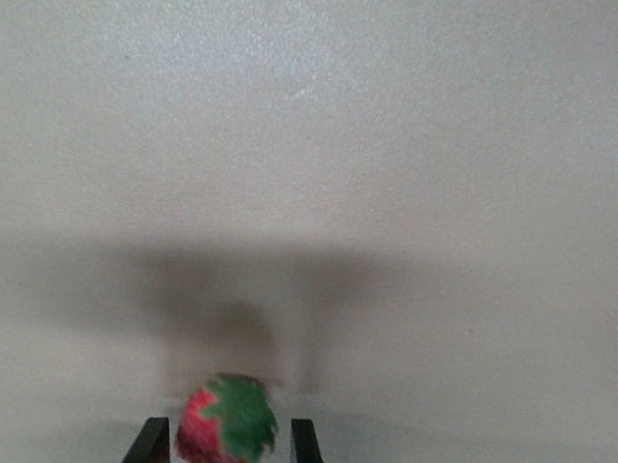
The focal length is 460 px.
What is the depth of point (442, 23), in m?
0.133
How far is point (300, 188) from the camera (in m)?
0.144
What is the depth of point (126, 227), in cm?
14.6
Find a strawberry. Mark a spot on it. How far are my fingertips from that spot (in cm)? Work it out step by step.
Where the fingertips would meet: at (228, 445), depth ≈ 16.4 cm
Strawberry: at (228, 426), depth ≈ 13.8 cm
Ahead = object depth − fingertip depth = 13.8 − 16.4 = -2.6 cm
Right of the fingertips ≈ 0.2 cm
Down from the fingertips ≈ -1.5 cm
Total distance = √(ahead² + right² + down²) = √((-2.6)² + 0.2² + (-1.5)²) = 3.0 cm
